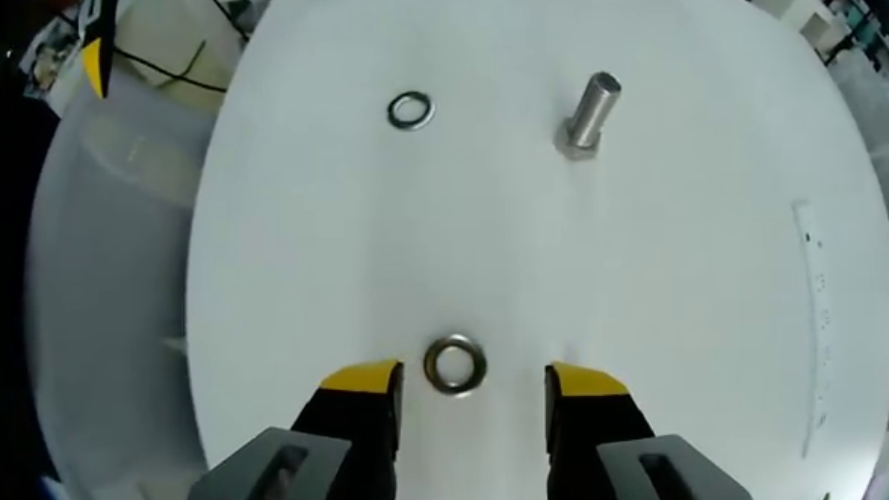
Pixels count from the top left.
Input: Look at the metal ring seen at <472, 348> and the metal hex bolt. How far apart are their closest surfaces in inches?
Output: 5
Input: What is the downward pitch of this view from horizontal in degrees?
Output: 76
